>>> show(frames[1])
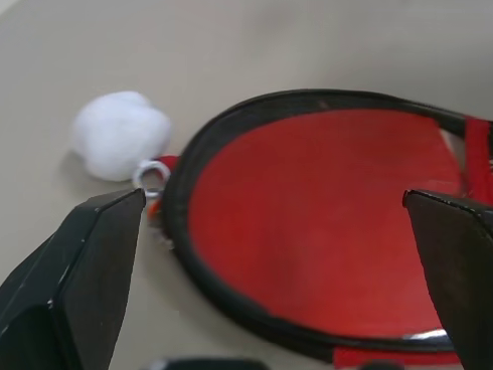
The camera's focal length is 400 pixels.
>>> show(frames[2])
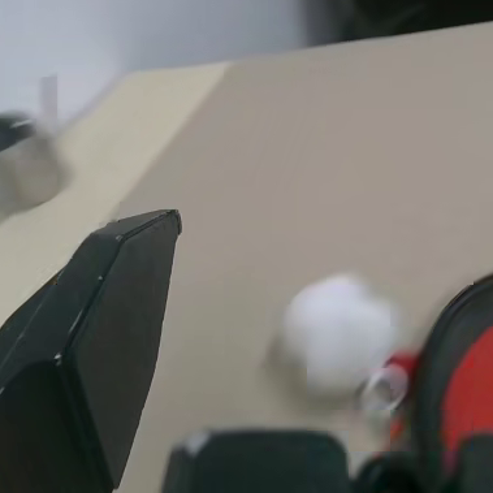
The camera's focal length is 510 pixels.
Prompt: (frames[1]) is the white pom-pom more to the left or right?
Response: left

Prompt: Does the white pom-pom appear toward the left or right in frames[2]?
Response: right

